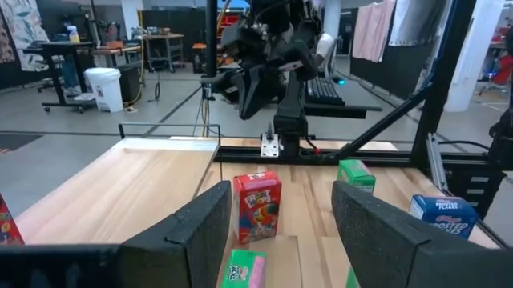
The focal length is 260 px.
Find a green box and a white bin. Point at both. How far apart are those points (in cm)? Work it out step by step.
Green box: pixel (353, 174), depth ≈ 45.2 cm
White bin: pixel (104, 77), depth ≈ 354.5 cm
Offset across the image ≈ 250.0 cm
Depth offset = 354.5 - 45.2 = 309.3 cm
Straight-line distance = sqrt(offset across the image^2 + depth offset^2) = sqrt(250.0^2 + 309.3^2) = 397.7 cm
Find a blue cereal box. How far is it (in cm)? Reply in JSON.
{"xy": [446, 212], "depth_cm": 36.4}
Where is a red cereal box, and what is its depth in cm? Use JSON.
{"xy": [257, 186], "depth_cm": 41.6}
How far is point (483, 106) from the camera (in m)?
4.177
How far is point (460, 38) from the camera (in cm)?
58.1
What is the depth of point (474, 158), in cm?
73.3
